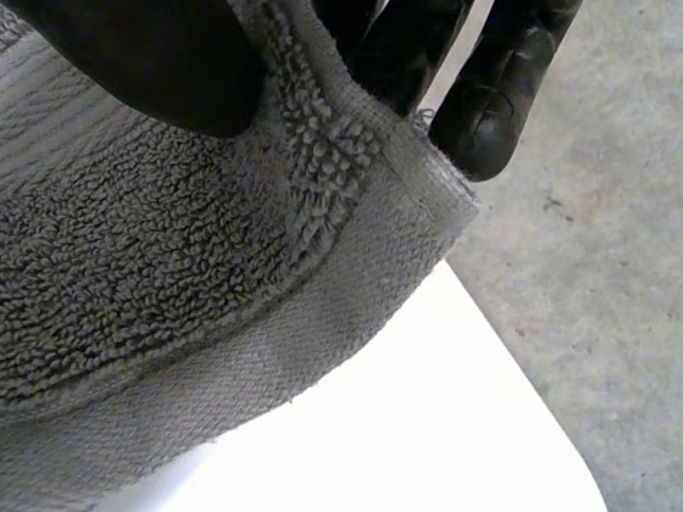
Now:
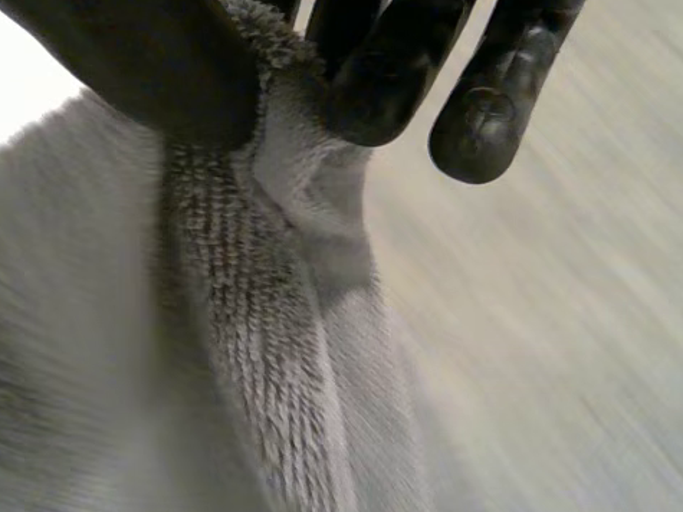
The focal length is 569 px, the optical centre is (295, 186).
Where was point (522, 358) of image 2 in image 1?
out of view
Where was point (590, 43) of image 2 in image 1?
out of view
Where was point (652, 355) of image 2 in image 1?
out of view
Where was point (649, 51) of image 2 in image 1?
out of view
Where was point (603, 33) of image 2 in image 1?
out of view
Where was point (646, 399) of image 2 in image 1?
out of view
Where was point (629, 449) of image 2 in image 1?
out of view
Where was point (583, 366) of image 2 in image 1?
out of view
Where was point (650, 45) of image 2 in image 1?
out of view
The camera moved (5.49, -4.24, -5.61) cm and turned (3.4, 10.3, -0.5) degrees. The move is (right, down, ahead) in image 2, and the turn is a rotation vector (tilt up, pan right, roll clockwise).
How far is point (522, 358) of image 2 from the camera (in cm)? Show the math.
Match in image 1: out of view, so can't triangulate
Depth ≈ 53.1 cm
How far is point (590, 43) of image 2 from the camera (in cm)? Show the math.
Match in image 1: out of view, so can't triangulate
Depth ≈ 49.5 cm
